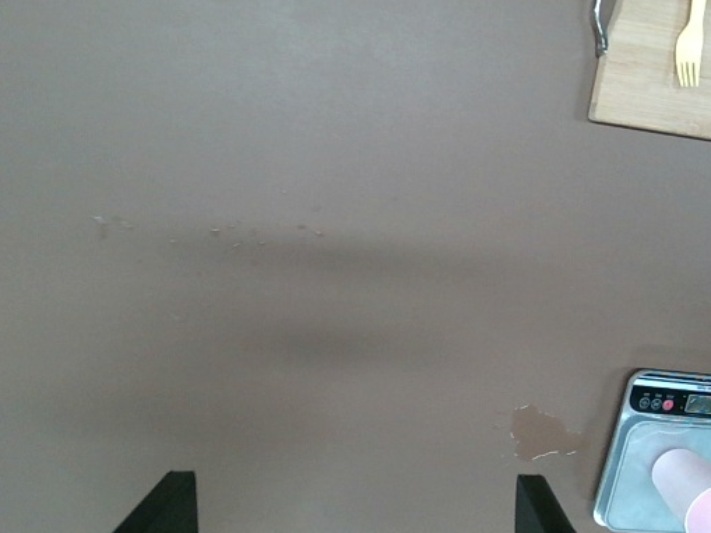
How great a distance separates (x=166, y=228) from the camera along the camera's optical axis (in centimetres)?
53.5

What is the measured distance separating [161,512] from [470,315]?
0.47 meters

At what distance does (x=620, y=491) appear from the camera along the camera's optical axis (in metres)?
0.59

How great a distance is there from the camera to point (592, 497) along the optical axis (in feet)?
2.07

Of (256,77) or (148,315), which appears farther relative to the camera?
(148,315)

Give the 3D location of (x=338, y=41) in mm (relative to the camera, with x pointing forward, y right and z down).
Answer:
(500, -14, -205)

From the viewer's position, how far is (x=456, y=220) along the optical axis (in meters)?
0.54

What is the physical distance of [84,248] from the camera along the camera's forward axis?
0.54m

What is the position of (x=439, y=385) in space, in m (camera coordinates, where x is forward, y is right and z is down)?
(0.586, 0.093, 0.130)

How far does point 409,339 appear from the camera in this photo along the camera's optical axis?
572mm

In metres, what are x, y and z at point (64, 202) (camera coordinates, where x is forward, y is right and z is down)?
(0.526, -0.271, -0.060)

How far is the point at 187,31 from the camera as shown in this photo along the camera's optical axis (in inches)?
19.44

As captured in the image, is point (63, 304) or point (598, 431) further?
point (598, 431)

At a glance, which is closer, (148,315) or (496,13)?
(496,13)

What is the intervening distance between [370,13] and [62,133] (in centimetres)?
30.1

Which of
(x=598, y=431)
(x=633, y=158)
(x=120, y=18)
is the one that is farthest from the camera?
(x=598, y=431)

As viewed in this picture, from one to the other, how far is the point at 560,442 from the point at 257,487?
352 millimetres

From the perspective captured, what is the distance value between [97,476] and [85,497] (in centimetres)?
3.0

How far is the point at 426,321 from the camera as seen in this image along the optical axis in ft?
1.86

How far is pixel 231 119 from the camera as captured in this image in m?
0.51

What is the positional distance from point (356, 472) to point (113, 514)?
0.893ft

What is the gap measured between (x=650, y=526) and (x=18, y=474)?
0.71m

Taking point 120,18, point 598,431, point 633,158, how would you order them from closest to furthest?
point 120,18 < point 633,158 < point 598,431
